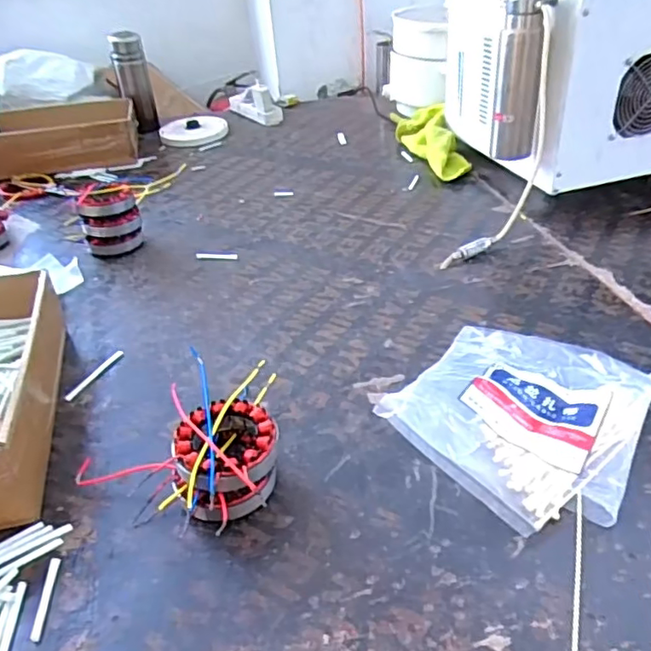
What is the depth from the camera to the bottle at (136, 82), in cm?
134.2
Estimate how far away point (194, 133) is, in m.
1.35
